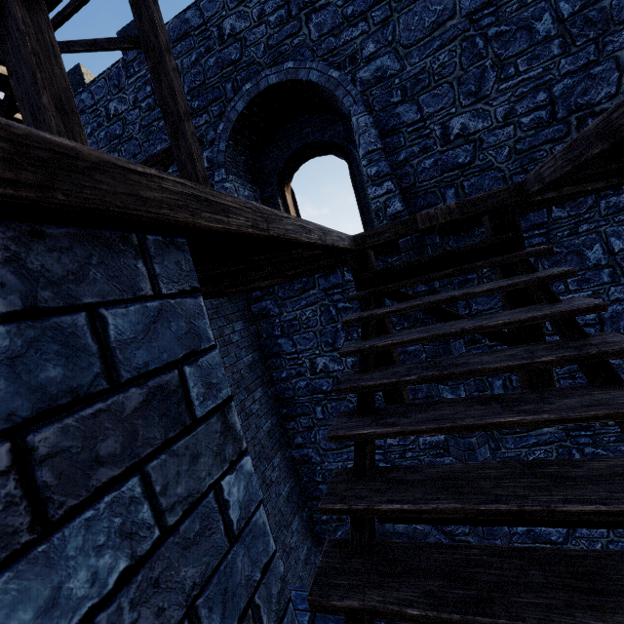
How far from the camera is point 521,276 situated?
2.57 m

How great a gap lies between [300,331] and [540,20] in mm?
6396

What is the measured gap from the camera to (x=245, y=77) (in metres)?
6.34

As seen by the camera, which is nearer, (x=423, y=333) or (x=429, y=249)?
(x=423, y=333)

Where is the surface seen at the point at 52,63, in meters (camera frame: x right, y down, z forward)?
(-2.30, -2.20, 2.77)

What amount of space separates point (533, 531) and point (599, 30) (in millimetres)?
8249

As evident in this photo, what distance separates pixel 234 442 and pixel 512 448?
6.47m

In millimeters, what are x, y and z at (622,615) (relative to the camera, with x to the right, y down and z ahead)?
(1052, 1029, 1057)

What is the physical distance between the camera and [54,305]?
0.63 m

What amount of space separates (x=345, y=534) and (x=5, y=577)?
820 cm

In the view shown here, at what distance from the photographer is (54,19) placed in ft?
16.1

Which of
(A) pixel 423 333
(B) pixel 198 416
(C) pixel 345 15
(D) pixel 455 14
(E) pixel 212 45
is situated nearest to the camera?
(B) pixel 198 416

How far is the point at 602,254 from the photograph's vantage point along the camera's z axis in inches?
191

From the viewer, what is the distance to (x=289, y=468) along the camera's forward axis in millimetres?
7090

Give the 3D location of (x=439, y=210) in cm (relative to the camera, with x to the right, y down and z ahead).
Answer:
(118, -95, 290)

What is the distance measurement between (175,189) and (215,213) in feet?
0.58

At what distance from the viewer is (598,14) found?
4.45 metres

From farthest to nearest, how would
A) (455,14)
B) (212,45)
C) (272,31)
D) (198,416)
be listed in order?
(212,45)
(272,31)
(455,14)
(198,416)

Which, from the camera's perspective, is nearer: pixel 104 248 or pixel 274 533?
pixel 104 248

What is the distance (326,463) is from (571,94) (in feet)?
26.2

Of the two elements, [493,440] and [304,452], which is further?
[304,452]

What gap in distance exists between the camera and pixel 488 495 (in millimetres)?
1466

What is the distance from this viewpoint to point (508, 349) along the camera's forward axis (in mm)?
2135
